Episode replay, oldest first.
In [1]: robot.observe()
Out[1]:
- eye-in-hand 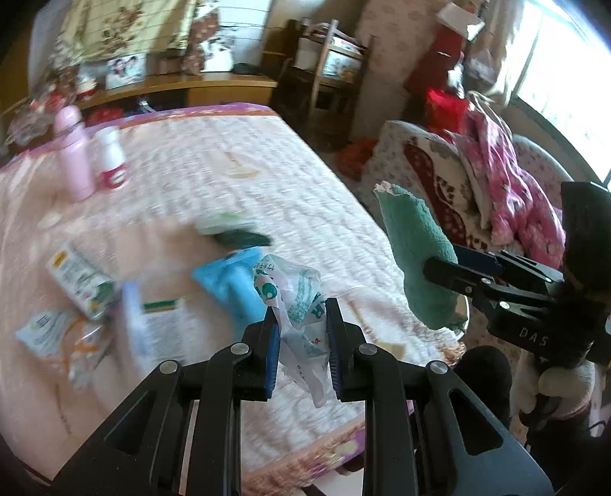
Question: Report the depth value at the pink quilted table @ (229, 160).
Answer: 42.3 centimetres or so.

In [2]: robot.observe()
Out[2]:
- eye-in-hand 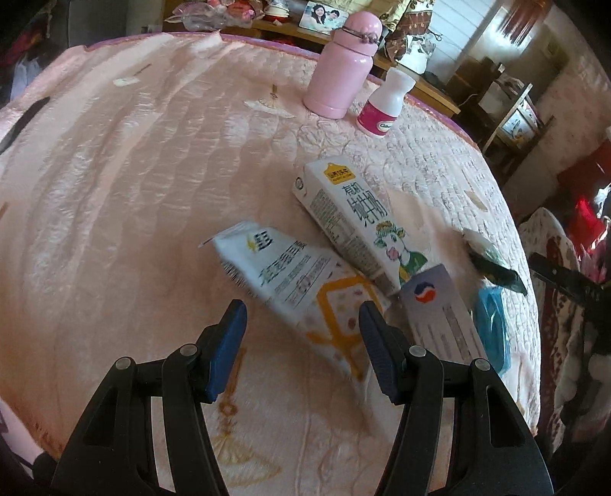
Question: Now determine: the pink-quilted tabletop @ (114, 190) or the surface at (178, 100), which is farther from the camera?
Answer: The surface at (178, 100) lies farther out.

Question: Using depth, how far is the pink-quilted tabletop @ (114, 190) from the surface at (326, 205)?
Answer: Approximately 18.5 centimetres.

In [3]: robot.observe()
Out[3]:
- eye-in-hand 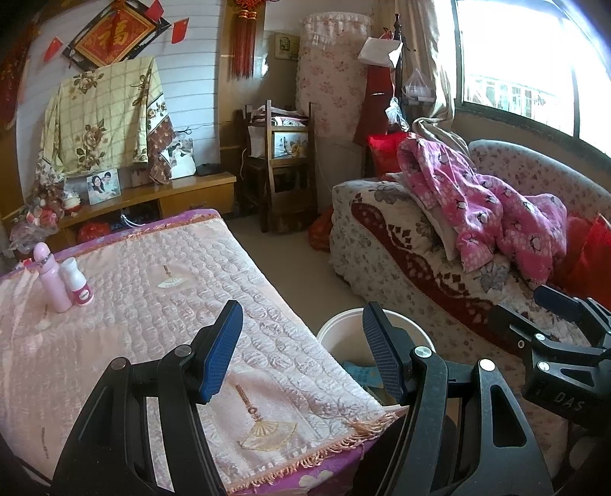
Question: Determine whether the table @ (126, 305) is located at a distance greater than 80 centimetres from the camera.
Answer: No

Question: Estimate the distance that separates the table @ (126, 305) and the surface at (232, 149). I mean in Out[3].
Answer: roughly 159.5 centimetres

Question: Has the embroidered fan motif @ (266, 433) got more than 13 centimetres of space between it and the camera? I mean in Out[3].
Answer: Yes

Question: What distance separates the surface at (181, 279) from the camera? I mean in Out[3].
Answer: Its depth is about 46.8 centimetres.

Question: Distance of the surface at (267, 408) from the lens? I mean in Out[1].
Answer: Roughly 18.7 centimetres.

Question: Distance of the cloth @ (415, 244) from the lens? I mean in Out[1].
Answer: It's 15.7 centimetres away.

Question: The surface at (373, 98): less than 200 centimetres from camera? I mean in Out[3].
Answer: Yes

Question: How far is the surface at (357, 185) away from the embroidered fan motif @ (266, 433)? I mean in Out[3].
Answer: Best guess: 92.6 centimetres.

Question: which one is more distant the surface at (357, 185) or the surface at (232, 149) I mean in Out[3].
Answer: The more distant is the surface at (232, 149).

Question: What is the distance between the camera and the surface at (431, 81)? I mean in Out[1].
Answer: Its depth is about 102.0 centimetres.

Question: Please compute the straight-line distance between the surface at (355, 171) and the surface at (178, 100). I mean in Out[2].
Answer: The distance is about 24.5 centimetres.

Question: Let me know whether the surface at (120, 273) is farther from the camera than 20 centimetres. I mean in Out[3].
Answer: Yes

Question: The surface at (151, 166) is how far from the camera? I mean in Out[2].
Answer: I'd say 17.6 centimetres.

